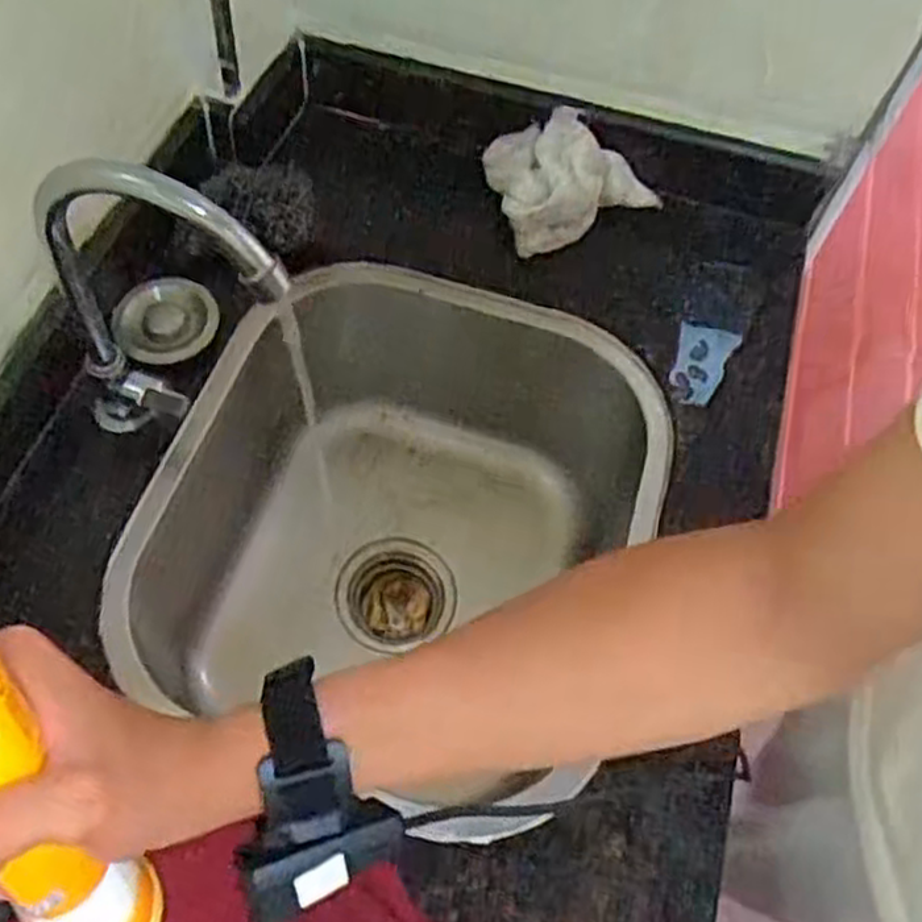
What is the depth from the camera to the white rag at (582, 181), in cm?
83.2
